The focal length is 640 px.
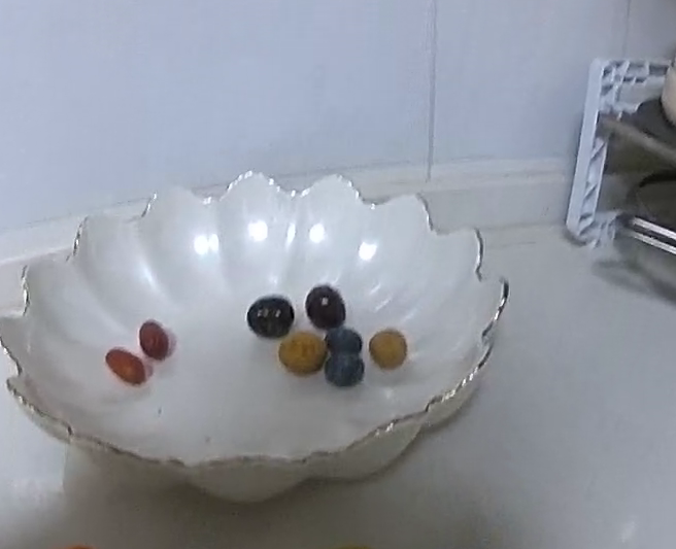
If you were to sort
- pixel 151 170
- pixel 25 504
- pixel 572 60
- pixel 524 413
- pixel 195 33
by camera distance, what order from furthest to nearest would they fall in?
pixel 572 60
pixel 151 170
pixel 195 33
pixel 524 413
pixel 25 504

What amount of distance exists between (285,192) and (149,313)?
0.134 meters

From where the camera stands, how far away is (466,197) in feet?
1.746

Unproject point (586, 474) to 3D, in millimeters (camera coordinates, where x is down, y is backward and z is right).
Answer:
(103, -312, 135)

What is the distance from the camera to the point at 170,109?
0.444 metres

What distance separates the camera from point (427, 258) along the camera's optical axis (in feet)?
1.340

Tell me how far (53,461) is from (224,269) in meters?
0.187

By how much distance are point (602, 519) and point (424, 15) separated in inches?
14.62

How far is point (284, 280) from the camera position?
0.453 metres

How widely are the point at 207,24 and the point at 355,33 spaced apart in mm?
107

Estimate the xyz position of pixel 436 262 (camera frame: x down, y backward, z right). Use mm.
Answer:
(-9, -402, 62)

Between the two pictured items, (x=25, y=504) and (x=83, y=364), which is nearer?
(x=25, y=504)

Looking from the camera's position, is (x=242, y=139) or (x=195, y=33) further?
(x=242, y=139)

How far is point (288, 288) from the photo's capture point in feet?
1.475

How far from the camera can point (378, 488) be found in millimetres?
306

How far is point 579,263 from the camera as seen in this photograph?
0.511 m

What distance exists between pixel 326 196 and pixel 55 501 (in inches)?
10.96

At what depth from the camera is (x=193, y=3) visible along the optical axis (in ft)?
1.342

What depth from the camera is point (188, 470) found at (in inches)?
9.43

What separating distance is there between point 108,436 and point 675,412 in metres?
0.336

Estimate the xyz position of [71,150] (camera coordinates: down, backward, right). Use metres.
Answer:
(-0.097, -0.433, -0.192)

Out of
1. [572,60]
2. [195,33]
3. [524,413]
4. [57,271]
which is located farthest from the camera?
[572,60]

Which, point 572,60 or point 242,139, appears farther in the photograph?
point 572,60
